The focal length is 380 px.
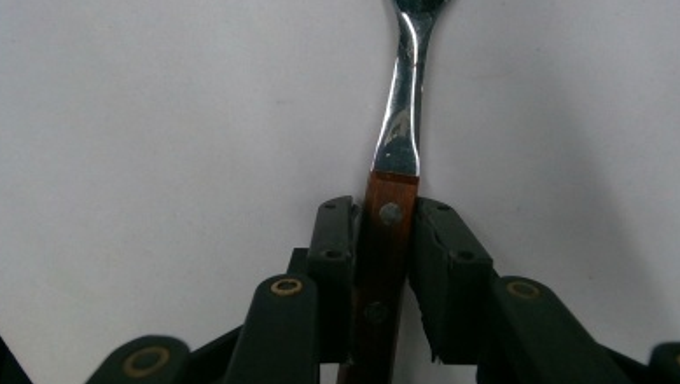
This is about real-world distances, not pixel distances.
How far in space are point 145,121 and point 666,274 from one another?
0.155 meters

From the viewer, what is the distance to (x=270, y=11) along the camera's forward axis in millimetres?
104

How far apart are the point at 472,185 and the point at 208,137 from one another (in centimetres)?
7.5

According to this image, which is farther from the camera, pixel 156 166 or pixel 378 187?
pixel 156 166

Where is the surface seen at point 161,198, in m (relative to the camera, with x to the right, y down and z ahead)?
(-0.051, 0.002, 0.108)

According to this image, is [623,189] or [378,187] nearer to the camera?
[378,187]

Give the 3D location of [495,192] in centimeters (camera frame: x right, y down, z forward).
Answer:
(4.4, 0.0, 10.7)

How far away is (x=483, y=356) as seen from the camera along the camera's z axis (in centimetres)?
6.7

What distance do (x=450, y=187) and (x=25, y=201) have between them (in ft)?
0.398

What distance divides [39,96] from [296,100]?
72 millimetres

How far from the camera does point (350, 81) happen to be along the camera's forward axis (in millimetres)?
105

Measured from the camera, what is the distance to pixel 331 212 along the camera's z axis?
0.274 feet

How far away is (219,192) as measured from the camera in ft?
0.354

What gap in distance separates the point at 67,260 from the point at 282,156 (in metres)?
0.070

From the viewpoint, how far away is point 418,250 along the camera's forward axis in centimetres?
8.2

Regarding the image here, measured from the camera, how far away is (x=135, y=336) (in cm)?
11.1

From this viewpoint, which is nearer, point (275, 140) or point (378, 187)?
point (378, 187)

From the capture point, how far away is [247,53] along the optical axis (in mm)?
105

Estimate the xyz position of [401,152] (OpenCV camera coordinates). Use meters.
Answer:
(0.015, -0.010, 0.093)

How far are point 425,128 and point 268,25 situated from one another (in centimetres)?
5.1

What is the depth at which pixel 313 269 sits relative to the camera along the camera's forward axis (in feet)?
0.221
